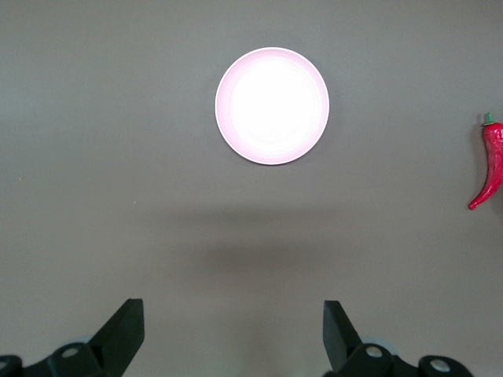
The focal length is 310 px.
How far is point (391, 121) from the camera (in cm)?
54.9
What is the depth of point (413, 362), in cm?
62.9
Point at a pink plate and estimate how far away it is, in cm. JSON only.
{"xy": [271, 101], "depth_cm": 53.7}
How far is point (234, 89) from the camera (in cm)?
53.2
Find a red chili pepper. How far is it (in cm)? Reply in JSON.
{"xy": [491, 181], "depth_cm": 55.4}
